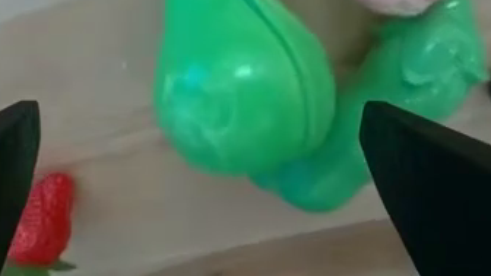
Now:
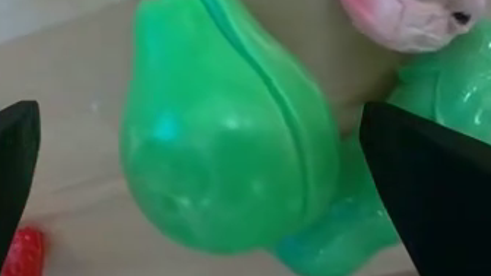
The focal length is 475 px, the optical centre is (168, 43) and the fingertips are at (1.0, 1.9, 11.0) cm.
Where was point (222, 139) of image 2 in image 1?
[241, 84]
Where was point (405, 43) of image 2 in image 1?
[389, 6]
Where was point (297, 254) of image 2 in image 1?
[295, 189]
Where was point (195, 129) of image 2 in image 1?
[218, 75]
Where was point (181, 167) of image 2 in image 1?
[208, 102]
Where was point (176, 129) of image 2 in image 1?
[203, 74]
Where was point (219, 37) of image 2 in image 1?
[240, 1]
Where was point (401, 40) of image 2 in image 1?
[385, 3]
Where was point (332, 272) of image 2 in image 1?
[323, 204]
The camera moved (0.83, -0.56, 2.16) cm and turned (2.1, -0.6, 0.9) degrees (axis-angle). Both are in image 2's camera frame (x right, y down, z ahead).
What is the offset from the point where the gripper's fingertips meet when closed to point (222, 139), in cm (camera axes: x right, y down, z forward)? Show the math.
Match in image 1: (241, 84)
Lens distortion: small
Without the rotation = (241, 84) rotated by (-2.1, 0.6, -0.9) degrees = (247, 100)
Disparity in y = 100 - 139 = -39 px
Pixels from centre = 100 - 43 = 57 px
Depth = (focal length × move down - pixels from centre × move ahead) / disparity = (475 × (-0.56) - 57 × 2.16) / (-39) = (-266 - 123.12) / (-39) = -389.12 / (-39) = 10.0 cm
Right of the camera = (x - centre x) × depth / focal length = (222 - 168) × 10.0 / 475 = 1.1 cm
Down from the camera = (y - centre y) × depth / focal length = (139 - 43) × 10.0 / 475 = 2.0 cm
Offset = (right, down, depth) - fingertips = (1.1, 2.0, 10.0) - (1.0, 1.9, 11.0) = (0.1, 0.1, -1.0) cm
If I closed now, would that point be between the fingertips? yes
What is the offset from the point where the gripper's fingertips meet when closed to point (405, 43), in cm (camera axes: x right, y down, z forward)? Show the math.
Match in image 1: (389, 6)
Lens distortion: small
Without the rotation = (389, 6) rotated by (-2.1, 0.6, -0.9) degrees = (394, 20)
Disparity in y = 20 - 43 = -23 px
Pixels from centre = 20 - 43 = -23 px
Depth = (focal length × move down - pixels from centre × move ahead) / disparity = (475 × (-0.56) - (-23) × 2.16) / (-23) = (-266 - (-49.68)) / (-23) = -216.32 / (-23) = 9.4 cm
Right of the camera = (x - centre x) × depth / focal length = (405 - 168) × 9.4 / 475 = 4.7 cm
Down from the camera = (y - centre y) × depth / focal length = (43 - 43) × 9.4 / 475 = 0.0 cm
Offset = (right, down, depth) - fingertips = (4.7, 0.0, 9.4) - (1.0, 1.9, 11.0) = (3.7, -1.9, -1.6) cm
If I closed now, would that point be between the fingertips? no
